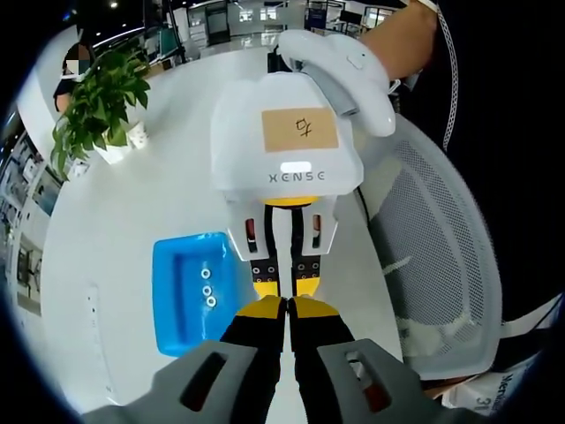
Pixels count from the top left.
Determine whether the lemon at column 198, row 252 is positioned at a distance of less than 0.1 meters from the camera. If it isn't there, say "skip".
skip
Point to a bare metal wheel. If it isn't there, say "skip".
skip
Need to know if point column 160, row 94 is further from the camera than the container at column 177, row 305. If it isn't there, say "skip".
Yes
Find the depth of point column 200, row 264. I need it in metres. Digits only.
0.264
